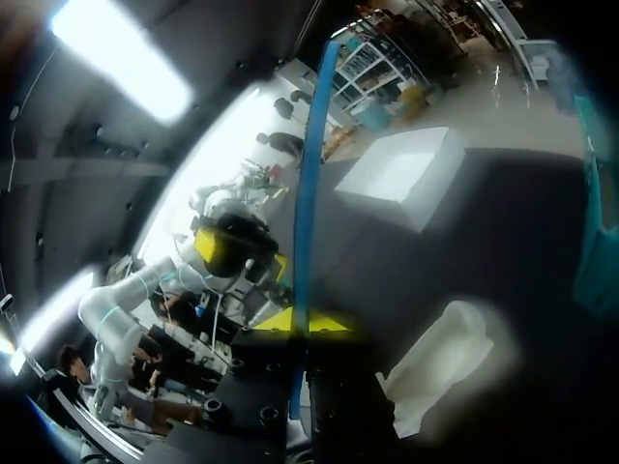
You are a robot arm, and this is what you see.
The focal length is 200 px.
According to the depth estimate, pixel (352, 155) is 3695 mm from the camera.
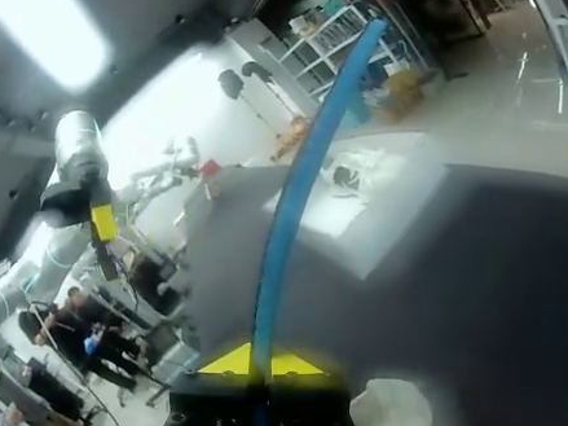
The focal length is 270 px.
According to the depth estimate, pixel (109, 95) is 3621 mm from the camera.
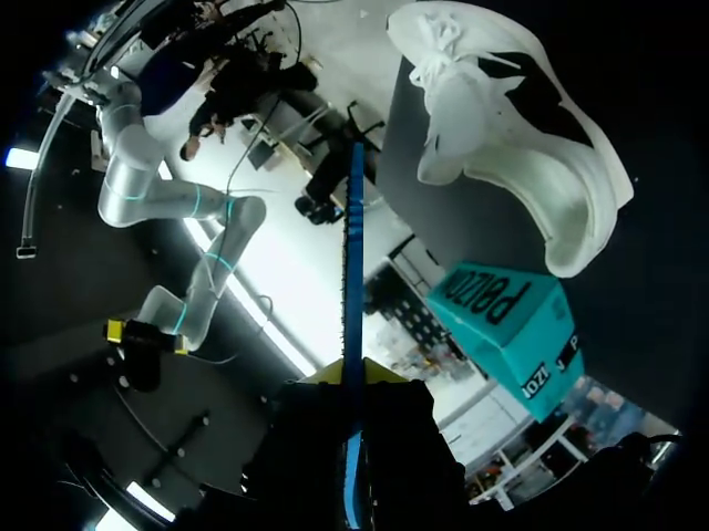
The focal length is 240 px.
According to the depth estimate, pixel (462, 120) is 111 mm from the camera.
